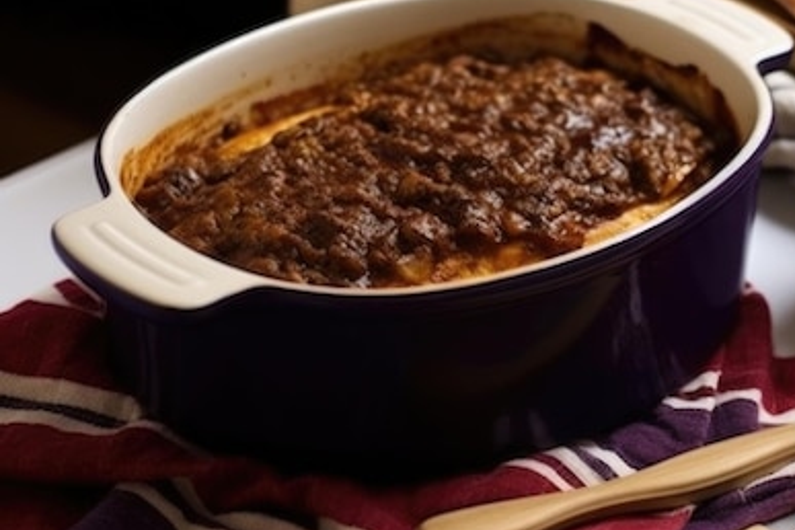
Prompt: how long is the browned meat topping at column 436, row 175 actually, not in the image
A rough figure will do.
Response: Looks like 21 cm.

